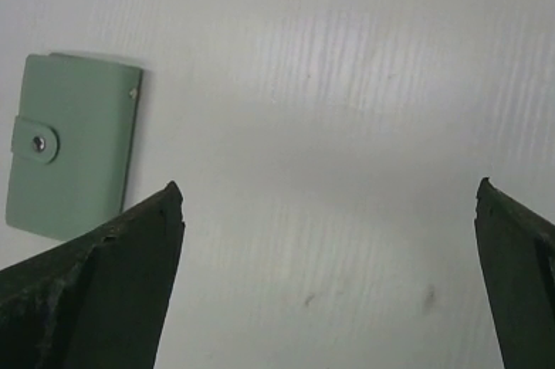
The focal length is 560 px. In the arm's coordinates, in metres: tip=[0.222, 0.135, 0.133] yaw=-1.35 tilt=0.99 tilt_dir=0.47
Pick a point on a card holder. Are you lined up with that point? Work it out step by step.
Card holder: pixel (73, 129)
Where the gripper would land if lowered vertically: (428, 186)
Offset right in the image ≈ -0.198 m
Offset up in the image ≈ 0.031 m
Image right, in the arm's axes = (cos(yaw), sin(yaw)) = (cos(-1.35), sin(-1.35)) = (0.219, -0.976)
Image up, in the arm's axes = (-sin(yaw), cos(yaw)) = (0.976, 0.219)
Move = offset right · image right + offset up · image up = -0.198 · (0.219, -0.976) + 0.031 · (0.976, 0.219) = (-0.013, 0.200) m
Goal = tip + move = (0.222, 0.135) + (-0.013, 0.200) = (0.209, 0.335) m
Length of the move = √((-0.013)² + 0.200²) = 0.200 m
Lined up (within 0.02 m)? 0.200 ≥ 0.02, so no
